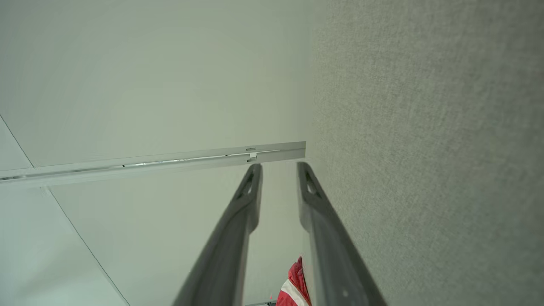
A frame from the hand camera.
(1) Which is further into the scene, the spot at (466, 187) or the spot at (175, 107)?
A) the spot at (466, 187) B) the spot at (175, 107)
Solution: B
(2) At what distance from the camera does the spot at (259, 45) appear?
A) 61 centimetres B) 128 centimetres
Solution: A
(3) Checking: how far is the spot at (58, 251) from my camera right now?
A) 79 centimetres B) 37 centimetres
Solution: A
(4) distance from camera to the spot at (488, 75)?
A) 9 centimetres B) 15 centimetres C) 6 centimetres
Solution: A
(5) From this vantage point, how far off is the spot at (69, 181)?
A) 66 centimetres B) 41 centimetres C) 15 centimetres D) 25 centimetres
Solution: A
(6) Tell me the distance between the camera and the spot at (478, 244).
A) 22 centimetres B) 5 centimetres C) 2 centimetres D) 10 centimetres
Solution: D
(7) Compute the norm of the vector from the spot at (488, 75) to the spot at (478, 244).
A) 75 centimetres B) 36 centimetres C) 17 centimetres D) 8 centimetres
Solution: D
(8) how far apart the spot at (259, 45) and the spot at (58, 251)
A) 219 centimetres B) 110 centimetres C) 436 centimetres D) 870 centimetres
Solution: B
